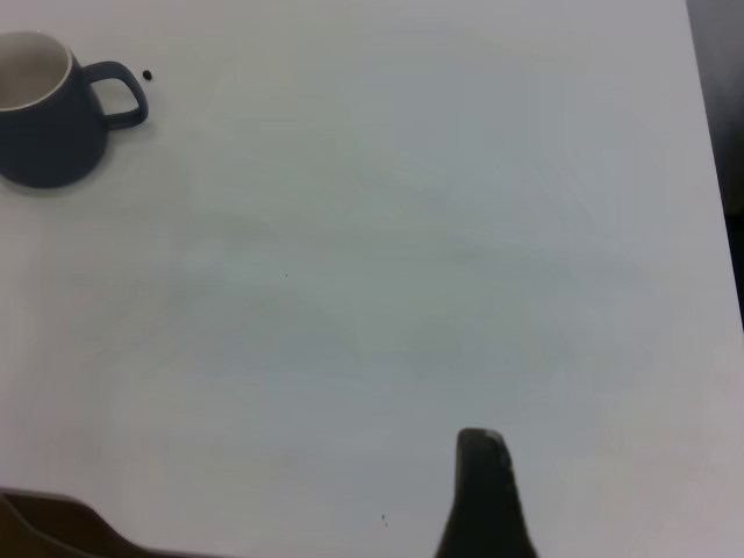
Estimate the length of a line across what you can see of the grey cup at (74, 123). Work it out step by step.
Actual span ≈ 10.0 cm
Opposite edges: (74, 55), (74, 183)
Span in the image = 183 - 55 = 128 px
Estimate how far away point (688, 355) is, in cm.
51.1
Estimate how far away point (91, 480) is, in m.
0.450
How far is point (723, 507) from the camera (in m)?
0.461
